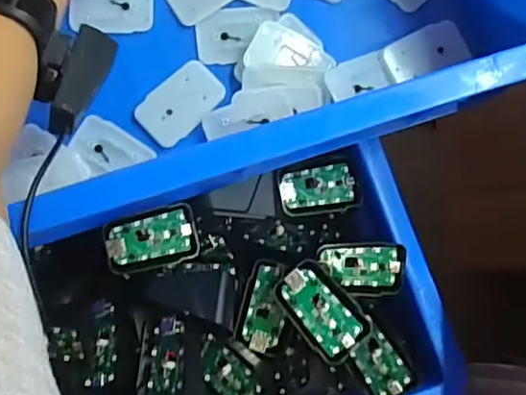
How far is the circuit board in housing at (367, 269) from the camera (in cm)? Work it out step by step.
Edge pixels: (318, 263), (405, 263)
True size ≈ 6.9 cm
Size in pixels = 405 − 318 = 87 px
Focal length ≈ 550 px
Distance = focal length × true size / size in pixels = 550 × 6.9 / 87 = 43.6 cm
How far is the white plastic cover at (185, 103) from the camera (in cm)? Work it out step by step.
Edge pixels: (148, 133), (212, 72)
True size ≈ 7.2 cm
Size in pixels = √((212 − 148)² + (133 − 72)²) = 88 px
Distance = focal length × true size / size in pixels = 550 × 7.2 / 88 = 45.0 cm
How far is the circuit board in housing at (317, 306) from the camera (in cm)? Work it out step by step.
Edge pixels: (287, 272), (354, 347)
True size ≈ 7.5 cm
Size in pixels = √((354 − 287)² + (347 − 272)²) = 101 px
Distance = focal length × true size / size in pixels = 550 × 7.5 / 101 = 40.8 cm
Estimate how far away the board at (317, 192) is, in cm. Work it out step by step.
Edge pixels: (279, 197), (356, 183)
True size ≈ 6.7 cm
Size in pixels = √((356 − 279)² + (197 − 183)²) = 78 px
Distance = focal length × true size / size in pixels = 550 × 6.7 / 78 = 47.2 cm
